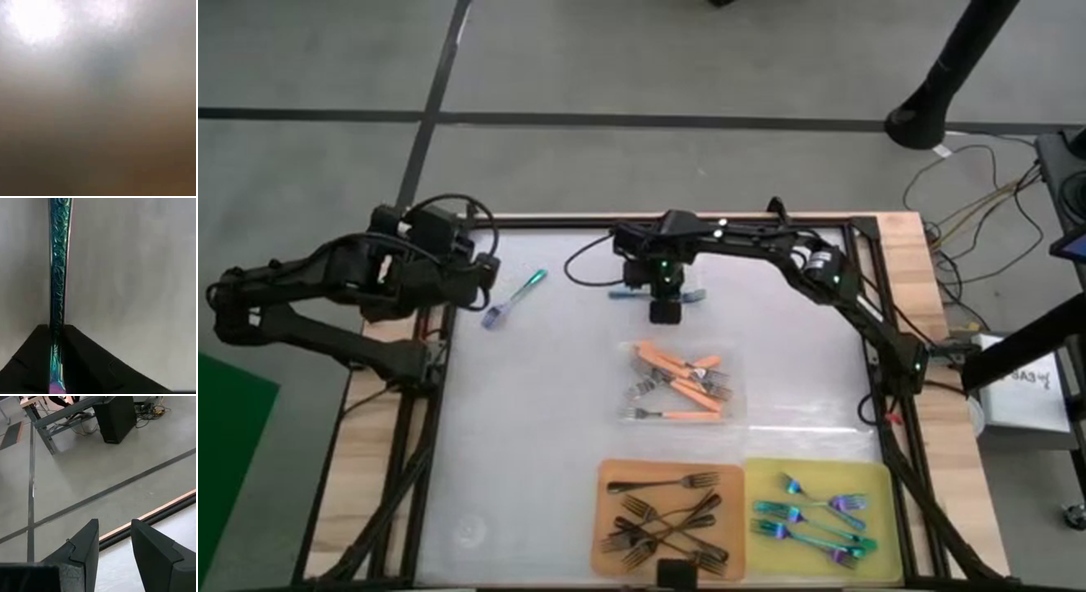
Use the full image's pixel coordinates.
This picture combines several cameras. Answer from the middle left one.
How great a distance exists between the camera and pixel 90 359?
3.04 inches

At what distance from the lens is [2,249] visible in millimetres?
102

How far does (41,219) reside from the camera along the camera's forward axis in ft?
0.34

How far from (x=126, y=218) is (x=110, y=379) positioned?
0.07 metres

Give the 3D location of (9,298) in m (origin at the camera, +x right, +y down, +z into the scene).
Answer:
(-0.037, 0.001, 0.108)

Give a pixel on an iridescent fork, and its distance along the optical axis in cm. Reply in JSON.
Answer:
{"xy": [58, 238], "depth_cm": 10.0}

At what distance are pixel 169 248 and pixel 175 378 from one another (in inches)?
2.54

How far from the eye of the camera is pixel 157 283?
0.407 ft

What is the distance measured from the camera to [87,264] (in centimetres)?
11.3

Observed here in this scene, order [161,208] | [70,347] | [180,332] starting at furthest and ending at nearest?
[180,332] > [161,208] > [70,347]

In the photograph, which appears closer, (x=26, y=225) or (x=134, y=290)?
(x=26, y=225)

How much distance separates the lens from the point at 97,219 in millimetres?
109

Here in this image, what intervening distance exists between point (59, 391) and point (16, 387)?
2.49 inches

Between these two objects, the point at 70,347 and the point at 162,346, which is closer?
the point at 70,347

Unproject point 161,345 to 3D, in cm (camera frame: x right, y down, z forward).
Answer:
(2.9, 2.3, 13.4)

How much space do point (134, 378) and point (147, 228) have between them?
6.7cm

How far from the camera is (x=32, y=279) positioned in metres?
0.11

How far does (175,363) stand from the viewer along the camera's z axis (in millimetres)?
139
